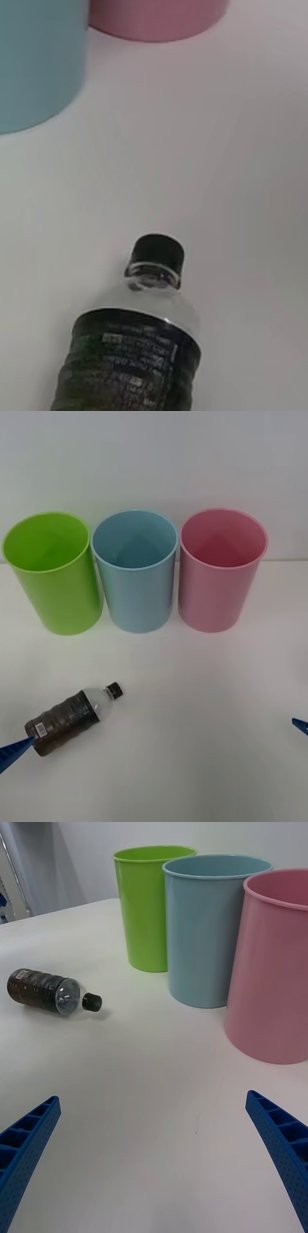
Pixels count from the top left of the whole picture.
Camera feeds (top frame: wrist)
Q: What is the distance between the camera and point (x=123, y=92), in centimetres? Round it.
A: Somewhere near 49 centimeters.
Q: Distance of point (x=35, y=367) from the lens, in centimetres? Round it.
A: It's about 33 centimeters away.
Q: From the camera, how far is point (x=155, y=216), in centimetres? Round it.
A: 41 centimeters, roughly.
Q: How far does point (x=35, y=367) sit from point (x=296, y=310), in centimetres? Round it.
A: About 16 centimeters, straight-line.
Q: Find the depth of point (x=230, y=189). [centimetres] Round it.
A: I'd estimate 43 centimeters.
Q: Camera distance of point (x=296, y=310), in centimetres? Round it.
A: I'd estimate 36 centimeters.
